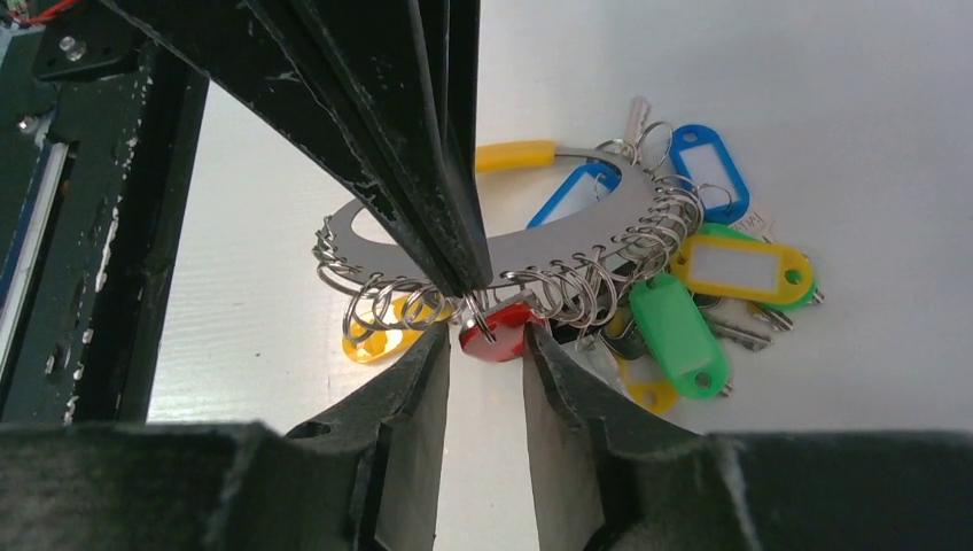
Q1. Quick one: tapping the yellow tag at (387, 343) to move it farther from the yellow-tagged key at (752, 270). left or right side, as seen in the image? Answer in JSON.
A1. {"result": "right"}

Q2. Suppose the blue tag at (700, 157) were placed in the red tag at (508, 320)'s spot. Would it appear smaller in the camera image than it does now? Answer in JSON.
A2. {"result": "no"}

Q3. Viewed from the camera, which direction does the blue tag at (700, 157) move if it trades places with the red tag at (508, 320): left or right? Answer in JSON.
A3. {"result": "left"}

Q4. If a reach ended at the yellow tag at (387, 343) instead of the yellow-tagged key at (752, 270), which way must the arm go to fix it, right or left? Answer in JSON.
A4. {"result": "right"}

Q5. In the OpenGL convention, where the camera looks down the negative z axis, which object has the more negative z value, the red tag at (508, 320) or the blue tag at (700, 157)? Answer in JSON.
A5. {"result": "the blue tag"}

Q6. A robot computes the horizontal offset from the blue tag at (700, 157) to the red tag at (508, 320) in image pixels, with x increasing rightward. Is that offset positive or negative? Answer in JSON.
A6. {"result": "negative"}

